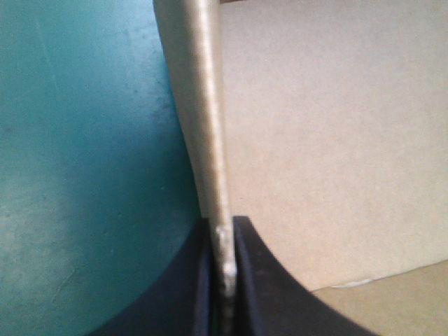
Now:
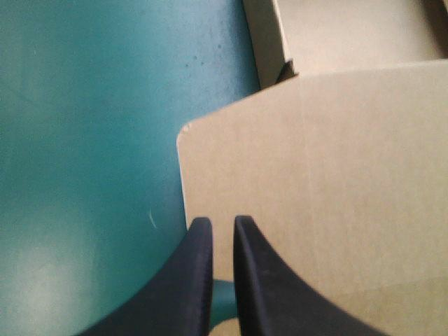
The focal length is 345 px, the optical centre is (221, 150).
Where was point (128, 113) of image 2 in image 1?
out of view
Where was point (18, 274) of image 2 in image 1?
out of view
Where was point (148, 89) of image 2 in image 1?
[34, 295]
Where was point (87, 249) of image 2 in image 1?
out of view
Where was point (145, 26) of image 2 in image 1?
[11, 177]
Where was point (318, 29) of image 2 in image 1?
[311, 150]
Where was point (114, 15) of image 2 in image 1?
out of view
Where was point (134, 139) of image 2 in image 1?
out of view
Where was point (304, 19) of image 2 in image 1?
[289, 133]
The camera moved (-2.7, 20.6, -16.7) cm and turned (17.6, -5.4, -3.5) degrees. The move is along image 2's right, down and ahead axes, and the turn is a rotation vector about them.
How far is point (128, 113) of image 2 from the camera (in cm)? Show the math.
Same point in image 1: out of view, so can't triangulate
Depth ≈ 34.5 cm
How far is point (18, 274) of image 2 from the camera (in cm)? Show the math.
Same point in image 1: out of view, so can't triangulate
Depth ≈ 30.0 cm
